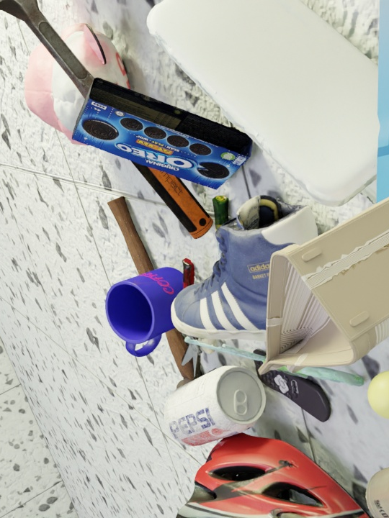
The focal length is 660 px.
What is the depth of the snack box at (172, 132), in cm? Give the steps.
Edges: (83, 106), (241, 165)
Physical size parallel to the image plane ≈ 15.4 cm
Size in pixels = √((241 − 83)² + (165 − 106)²) = 169 px
Distance from the camera = focal length × physical size / size in pixels = 660 × 15.4 / 169 = 60.1 cm
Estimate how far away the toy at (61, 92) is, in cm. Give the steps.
Edges: (108, 38), (38, 117)
Physical size parallel to the image plane ≈ 12.3 cm
Size in pixels = √((108 − 38)² + (117 − 38)²) = 106 px
Distance from the camera = focal length × physical size / size in pixels = 660 × 12.3 / 106 = 76.6 cm
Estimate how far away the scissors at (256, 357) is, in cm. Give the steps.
Edges: (188, 344), (364, 383)
Physical size parallel to the image plane ≈ 16.9 cm
Size in pixels = √((364 − 188)² + (383 − 344)²) = 180 px
Distance from the camera = focal length × physical size / size in pixels = 660 × 16.9 / 180 = 62.0 cm
